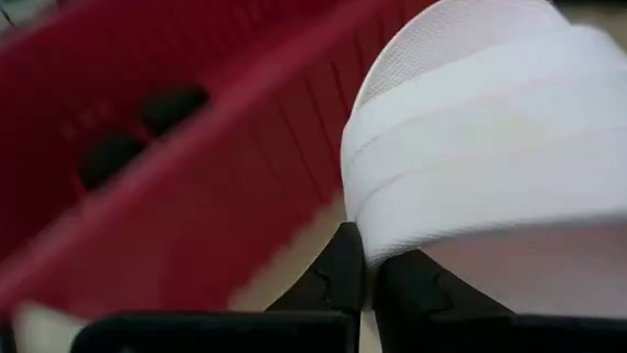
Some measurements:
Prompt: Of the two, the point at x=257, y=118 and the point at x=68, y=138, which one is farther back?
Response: As for the point at x=257, y=118 and the point at x=68, y=138, the farther away is the point at x=68, y=138.

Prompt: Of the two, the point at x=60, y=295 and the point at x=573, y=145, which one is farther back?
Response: As for the point at x=60, y=295 and the point at x=573, y=145, the farther away is the point at x=60, y=295.

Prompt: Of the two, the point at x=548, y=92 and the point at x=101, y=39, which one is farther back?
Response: As for the point at x=548, y=92 and the point at x=101, y=39, the farther away is the point at x=101, y=39.

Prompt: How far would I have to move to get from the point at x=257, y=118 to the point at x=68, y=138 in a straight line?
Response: The real-world distance between the point at x=257, y=118 and the point at x=68, y=138 is approximately 45.9 centimetres.

